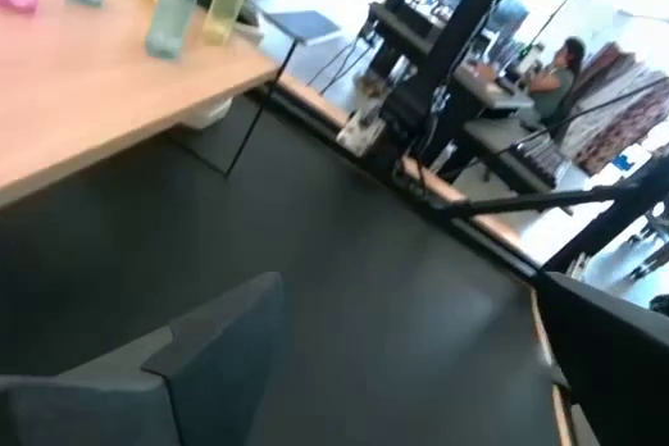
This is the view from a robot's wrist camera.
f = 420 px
Fingertips to the bottle at pixel [168, 10]: how far? Give it in centimetres. Just the number. 28.3
